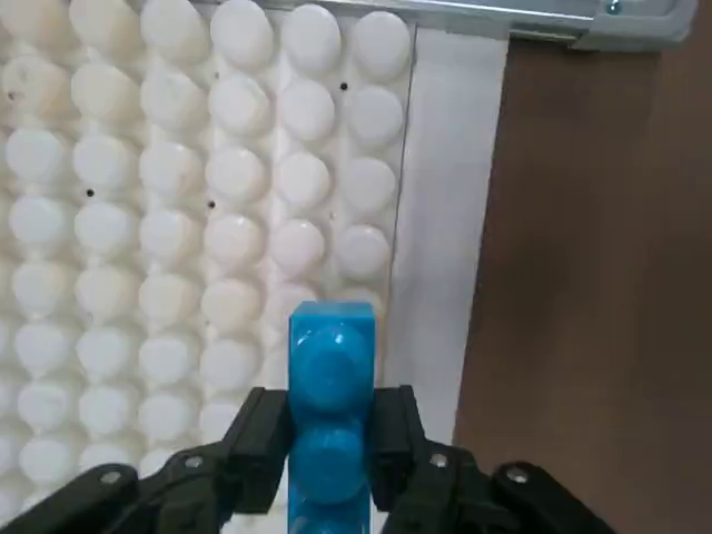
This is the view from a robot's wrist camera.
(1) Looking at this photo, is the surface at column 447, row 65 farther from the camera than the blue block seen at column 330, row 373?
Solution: Yes.
